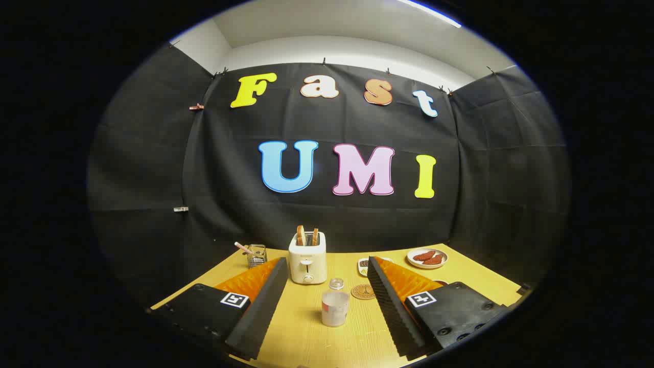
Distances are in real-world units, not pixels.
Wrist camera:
Please determine how far apart point column 222, row 86 and point column 238, row 148 are. Use a full sentence.
In the real scene, point column 222, row 86 and point column 238, row 148 are separated by 63.6 cm, point to point.
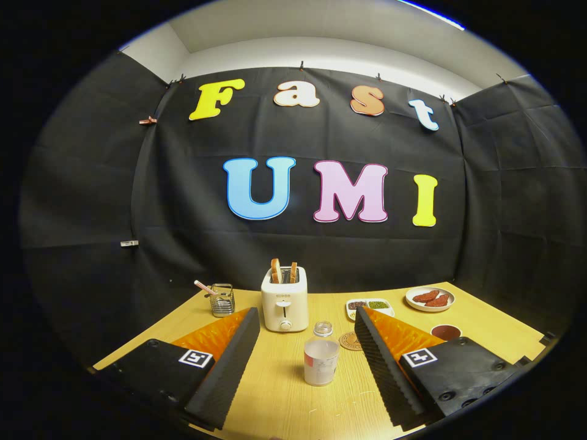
Please determine how far apart point column 299, row 176 and point column 354, row 110 are. Use a full sentence.
In the real scene, point column 299, row 176 and point column 354, row 110 are separated by 54.3 cm, point to point.
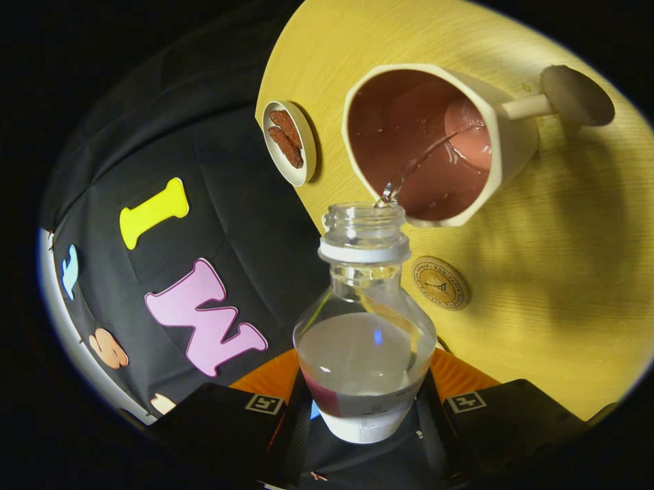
Please determine how far apart the round coaster at column 441, row 282 and the small white dish at column 290, row 143 are. Use a full sentence.
In the real scene, the round coaster at column 441, row 282 and the small white dish at column 290, row 143 are separated by 39.5 cm, point to point.
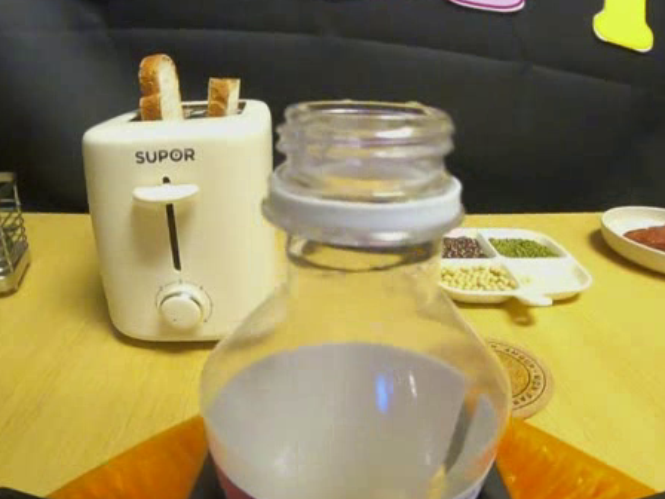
Please determine how far apart the divided dish at column 518, row 263 and the white toaster at column 175, row 227 are. Use a full sentence.
In the real scene, the divided dish at column 518, row 263 and the white toaster at column 175, row 227 are separated by 32.0 cm, point to point.
